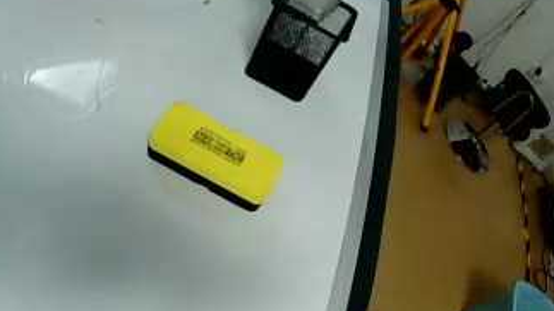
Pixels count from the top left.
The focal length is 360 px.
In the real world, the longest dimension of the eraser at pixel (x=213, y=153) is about 115 millimeters.
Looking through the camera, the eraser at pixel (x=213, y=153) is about 292 millimeters away.
